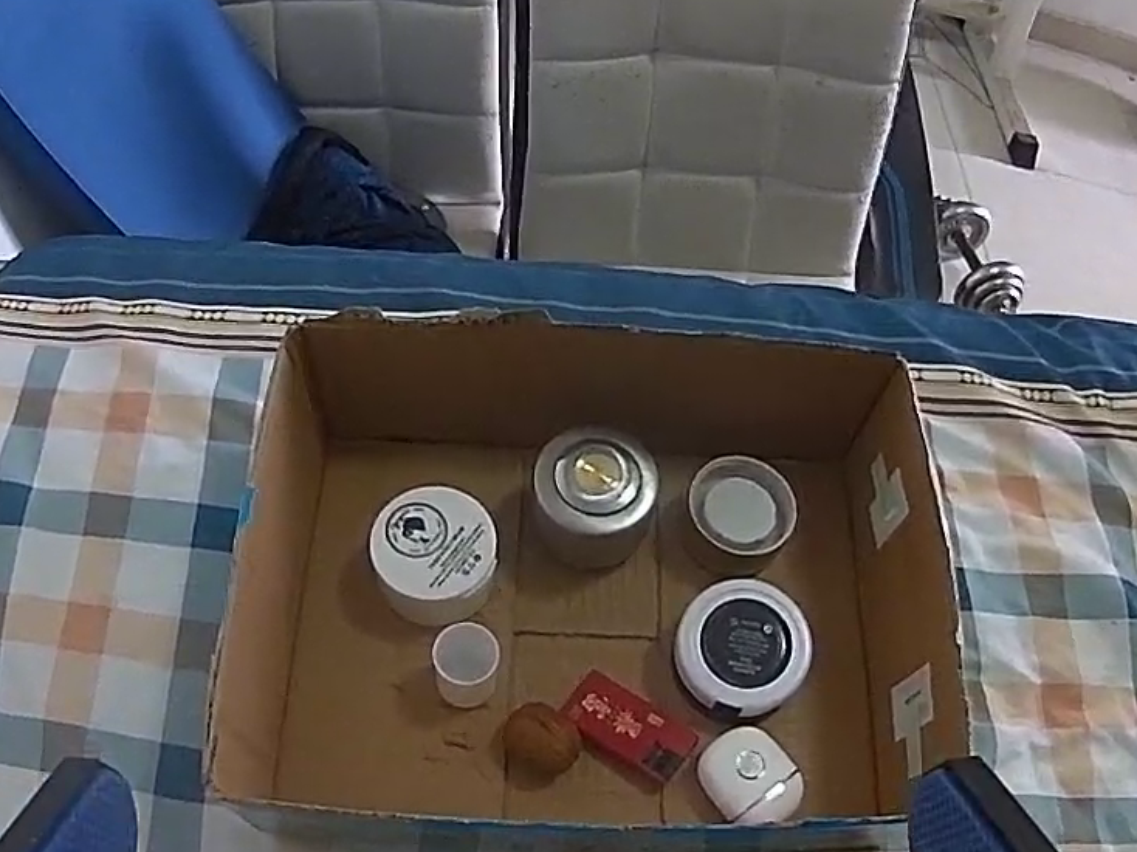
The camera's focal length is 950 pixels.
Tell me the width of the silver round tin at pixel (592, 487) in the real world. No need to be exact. 0.07 meters
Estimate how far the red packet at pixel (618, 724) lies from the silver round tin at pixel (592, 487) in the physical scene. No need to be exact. 0.13 meters
